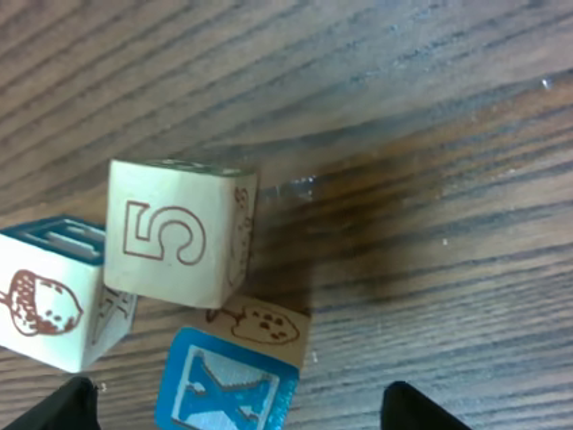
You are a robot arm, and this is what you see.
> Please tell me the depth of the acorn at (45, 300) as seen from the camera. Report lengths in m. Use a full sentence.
Relative to the camera, the acorn at (45, 300) sits at a depth of 0.110 m.
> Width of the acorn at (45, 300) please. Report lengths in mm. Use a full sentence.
For the acorn at (45, 300), the width is 19 mm.
